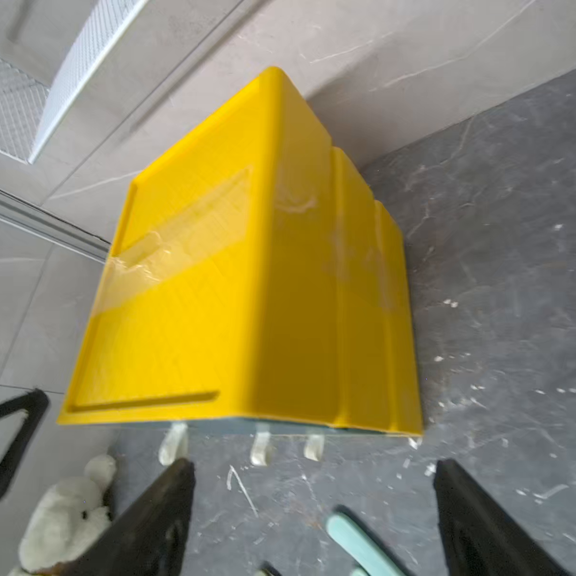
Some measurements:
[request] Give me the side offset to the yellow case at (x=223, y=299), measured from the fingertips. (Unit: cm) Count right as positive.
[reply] -4.8
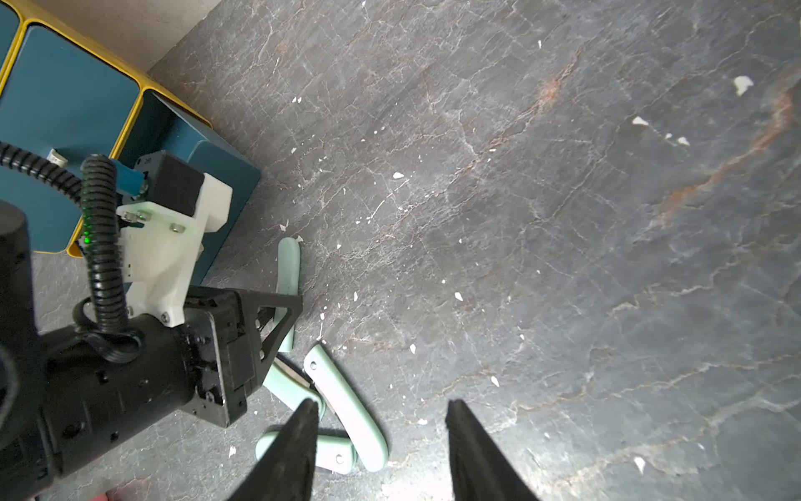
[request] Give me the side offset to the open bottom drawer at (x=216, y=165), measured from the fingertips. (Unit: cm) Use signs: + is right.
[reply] -15.8
